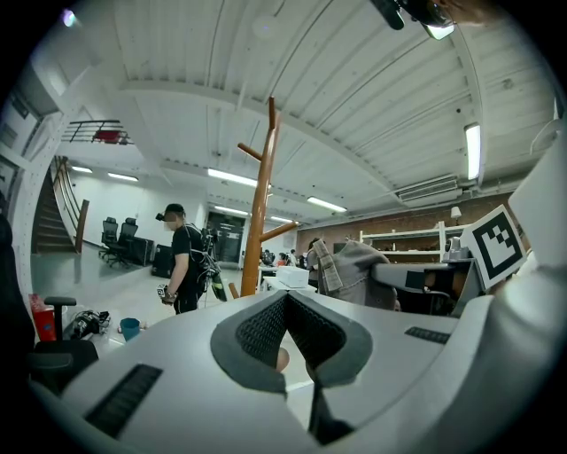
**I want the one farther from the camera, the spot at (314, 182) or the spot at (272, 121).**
spot at (314, 182)

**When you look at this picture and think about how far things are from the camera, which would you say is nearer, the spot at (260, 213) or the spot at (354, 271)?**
spot at (354, 271)

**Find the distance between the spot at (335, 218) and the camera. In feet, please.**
15.2

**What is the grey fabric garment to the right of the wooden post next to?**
It is next to the wooden post with short branch-like pegs.

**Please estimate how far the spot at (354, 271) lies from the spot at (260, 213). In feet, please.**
0.7

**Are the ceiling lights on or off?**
The ceiling lights are on.

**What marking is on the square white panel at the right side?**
A black and white blocky marker pattern

